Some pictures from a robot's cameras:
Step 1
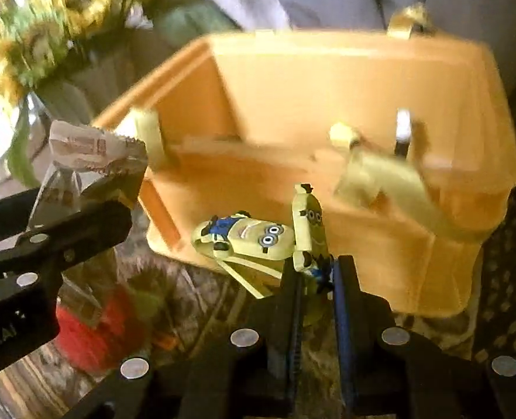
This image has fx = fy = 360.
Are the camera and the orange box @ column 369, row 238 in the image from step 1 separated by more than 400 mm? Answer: No.
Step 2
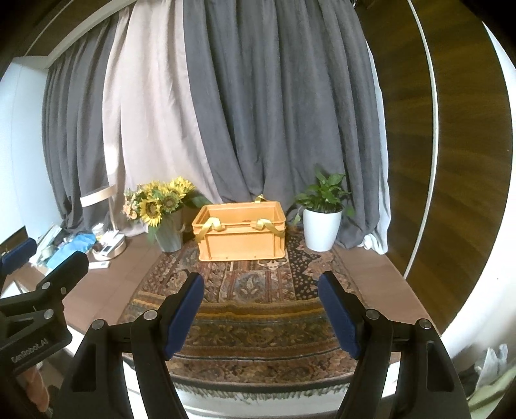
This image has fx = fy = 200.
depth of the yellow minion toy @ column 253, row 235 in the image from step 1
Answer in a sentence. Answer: In camera coordinates, the yellow minion toy @ column 253, row 235 in the image from step 1 has a depth of 127 mm.
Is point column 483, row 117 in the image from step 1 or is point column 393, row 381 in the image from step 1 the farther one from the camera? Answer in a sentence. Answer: Checking point column 483, row 117 in the image from step 1 against point column 393, row 381 in the image from step 1, the farther from the camera turns out to be point column 483, row 117 in the image from step 1.
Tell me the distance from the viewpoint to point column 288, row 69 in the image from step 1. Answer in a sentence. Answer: Seen from the camera, point column 288, row 69 in the image from step 1 lies at a depth of 334 mm.
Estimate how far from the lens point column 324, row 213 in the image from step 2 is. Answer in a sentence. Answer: The z-distance from the camera to point column 324, row 213 in the image from step 2 is 615 mm.
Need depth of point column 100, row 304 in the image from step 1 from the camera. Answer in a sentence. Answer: The depth of point column 100, row 304 in the image from step 1 is 147 mm.
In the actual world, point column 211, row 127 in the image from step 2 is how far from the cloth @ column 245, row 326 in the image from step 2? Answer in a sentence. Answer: Between point column 211, row 127 in the image from step 2 and the cloth @ column 245, row 326 in the image from step 2, the distance is 659 mm.
